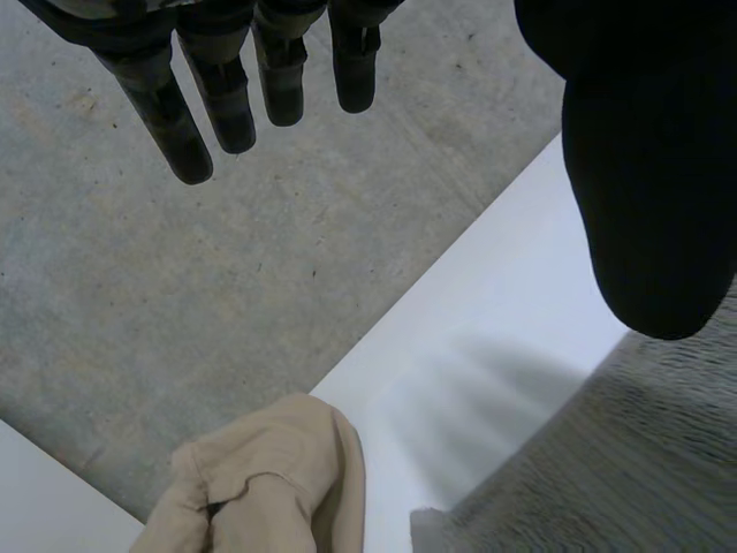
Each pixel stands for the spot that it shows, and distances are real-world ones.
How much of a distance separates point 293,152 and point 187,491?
37.0cm

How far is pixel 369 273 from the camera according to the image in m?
0.565

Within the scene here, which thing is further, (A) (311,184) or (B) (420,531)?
(A) (311,184)

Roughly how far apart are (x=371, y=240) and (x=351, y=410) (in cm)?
22.7

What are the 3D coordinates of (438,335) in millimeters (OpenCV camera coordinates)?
(59, 48, 391)

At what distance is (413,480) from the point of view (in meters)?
0.259

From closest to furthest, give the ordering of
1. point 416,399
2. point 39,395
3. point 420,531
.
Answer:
point 420,531 → point 416,399 → point 39,395

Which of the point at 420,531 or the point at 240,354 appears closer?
the point at 420,531

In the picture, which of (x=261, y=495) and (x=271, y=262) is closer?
(x=261, y=495)

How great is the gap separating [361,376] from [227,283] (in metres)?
0.199

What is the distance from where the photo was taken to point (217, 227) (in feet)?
1.734

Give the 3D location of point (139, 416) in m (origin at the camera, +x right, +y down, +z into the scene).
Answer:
(-0.274, 0.163, 0.536)

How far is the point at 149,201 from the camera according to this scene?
1.682ft

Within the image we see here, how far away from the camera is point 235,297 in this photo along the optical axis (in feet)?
1.773

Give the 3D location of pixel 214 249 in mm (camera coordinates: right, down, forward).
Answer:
(-182, -36, 530)

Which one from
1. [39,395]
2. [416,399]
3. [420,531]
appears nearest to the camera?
[420,531]

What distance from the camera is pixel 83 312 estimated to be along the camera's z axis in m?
0.513

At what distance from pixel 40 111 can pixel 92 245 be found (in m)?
0.152

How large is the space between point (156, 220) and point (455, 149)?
37.0 cm

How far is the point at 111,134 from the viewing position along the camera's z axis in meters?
0.499

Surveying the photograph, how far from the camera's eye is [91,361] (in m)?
0.520

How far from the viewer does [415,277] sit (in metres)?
0.575

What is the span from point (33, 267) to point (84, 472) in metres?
0.247
